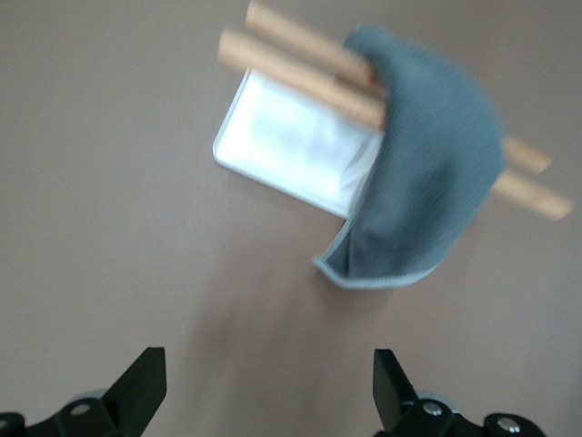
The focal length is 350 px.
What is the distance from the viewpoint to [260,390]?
310 millimetres

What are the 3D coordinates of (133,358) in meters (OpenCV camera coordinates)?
(-0.135, 0.114, 0.293)

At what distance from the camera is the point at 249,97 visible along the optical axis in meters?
0.324

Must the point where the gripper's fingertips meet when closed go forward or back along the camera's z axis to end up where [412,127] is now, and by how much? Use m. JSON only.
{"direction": "forward", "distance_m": 0.035}

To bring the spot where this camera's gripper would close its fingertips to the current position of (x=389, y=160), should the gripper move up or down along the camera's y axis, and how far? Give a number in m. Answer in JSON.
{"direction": "up", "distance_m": 0.098}

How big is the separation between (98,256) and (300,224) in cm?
17.5

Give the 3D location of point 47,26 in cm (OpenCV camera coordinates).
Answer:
(-21.0, -16.7, 29.9)

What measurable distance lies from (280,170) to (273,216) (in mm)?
42

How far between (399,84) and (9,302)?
1.087 ft

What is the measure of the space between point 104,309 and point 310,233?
0.188 m

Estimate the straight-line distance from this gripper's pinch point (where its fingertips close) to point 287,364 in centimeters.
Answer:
16.4

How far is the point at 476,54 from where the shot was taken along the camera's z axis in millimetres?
370

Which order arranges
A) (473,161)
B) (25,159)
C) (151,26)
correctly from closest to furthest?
(473,161) → (25,159) → (151,26)

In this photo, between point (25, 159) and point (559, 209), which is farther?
point (25, 159)

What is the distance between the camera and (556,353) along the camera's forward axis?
36.4 centimetres

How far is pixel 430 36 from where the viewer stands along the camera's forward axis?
36.2cm

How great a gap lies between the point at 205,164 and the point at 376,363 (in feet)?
0.762

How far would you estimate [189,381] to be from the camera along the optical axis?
0.983ft

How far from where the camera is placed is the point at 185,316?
0.302m

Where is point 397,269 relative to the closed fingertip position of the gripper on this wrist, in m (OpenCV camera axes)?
(0.075, -0.033, 0.053)

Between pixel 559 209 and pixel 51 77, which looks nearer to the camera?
pixel 559 209

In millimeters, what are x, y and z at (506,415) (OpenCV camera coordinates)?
(60, 55, 99)

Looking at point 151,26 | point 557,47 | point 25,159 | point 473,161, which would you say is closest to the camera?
point 473,161

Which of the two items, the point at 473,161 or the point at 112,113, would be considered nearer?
the point at 473,161

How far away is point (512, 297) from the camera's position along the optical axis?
359mm

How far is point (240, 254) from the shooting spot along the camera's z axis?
31.4cm

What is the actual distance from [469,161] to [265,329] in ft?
0.700
